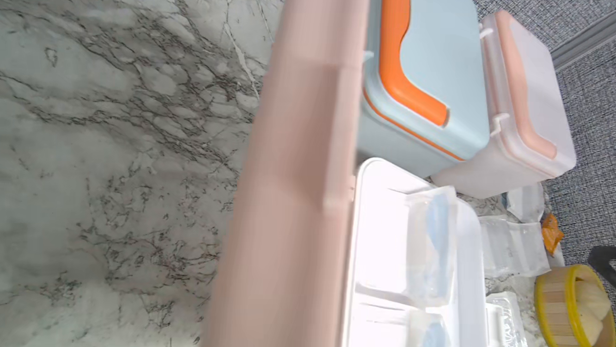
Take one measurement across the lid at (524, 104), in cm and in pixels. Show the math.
Real size ≈ 21.6 cm
Edges: (501, 11), (541, 171)
Size in the image = √((541 − 501)² + (171 − 11)²) = 165 px
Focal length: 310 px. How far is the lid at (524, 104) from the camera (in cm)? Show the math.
Distance = focal length × real size / size in the image = 310 × 21.6 / 165 = 40.6 cm
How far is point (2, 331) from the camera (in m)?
0.206
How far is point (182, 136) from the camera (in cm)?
30.1
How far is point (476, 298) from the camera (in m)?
0.292
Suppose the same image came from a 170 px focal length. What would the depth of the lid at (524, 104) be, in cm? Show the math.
Distance = focal length × real size / size in the image = 170 × 21.6 / 165 = 22.3 cm
